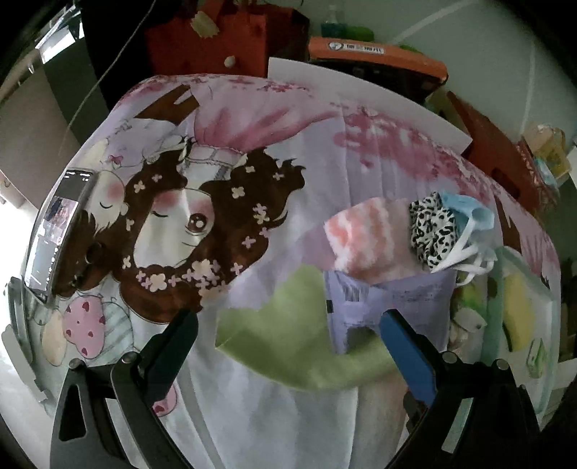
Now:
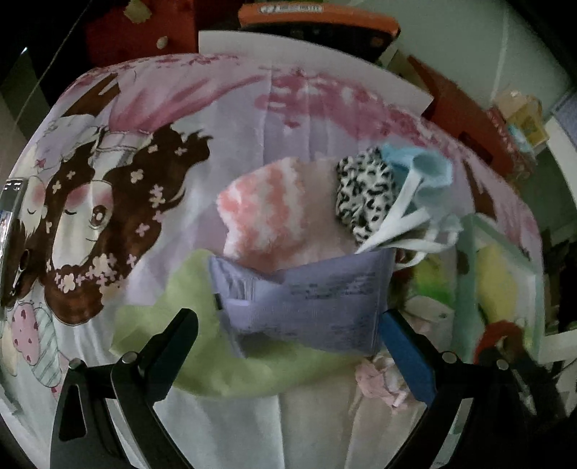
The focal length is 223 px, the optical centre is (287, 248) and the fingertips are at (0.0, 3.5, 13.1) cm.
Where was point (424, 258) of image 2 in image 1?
[473, 279]
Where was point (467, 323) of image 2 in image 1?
[494, 338]
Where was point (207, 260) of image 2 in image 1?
[324, 273]
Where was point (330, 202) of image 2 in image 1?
[407, 235]
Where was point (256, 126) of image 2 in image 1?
[340, 162]
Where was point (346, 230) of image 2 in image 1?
[416, 257]
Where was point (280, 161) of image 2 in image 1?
[373, 200]
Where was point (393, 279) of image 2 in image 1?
[453, 292]
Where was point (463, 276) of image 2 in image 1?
[491, 299]
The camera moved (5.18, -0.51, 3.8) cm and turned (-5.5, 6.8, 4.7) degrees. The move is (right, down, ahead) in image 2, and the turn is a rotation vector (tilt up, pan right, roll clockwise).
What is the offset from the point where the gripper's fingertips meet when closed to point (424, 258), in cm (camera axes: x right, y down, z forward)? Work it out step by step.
Match in image 1: (473, 279)
Lens distortion: too large to triangulate
Estimated depth ≈ 14.3 cm
Right of the camera ≈ 10.3 cm
Down from the camera ≈ 0.8 cm
From the fingertips = (right, down, depth) − fingertips = (10.3, 0.8, 14.3) − (0.0, 3.5, 13.1) = (10.3, -2.7, 1.2) cm
Is that point where the fingertips would close? no
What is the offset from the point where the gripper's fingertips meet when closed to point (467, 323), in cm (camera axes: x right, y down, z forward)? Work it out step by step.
Match in image 1: (494, 338)
Lens distortion: too large to triangulate
Estimated depth ≈ 14.8 cm
Right of the camera ≈ 16.9 cm
Down from the camera ≈ 7.0 cm
From the fingertips = (right, down, depth) − fingertips = (16.9, 7.0, 14.8) − (0.0, 3.5, 13.1) = (16.9, 3.5, 1.7) cm
Is that point where the fingertips would close? no
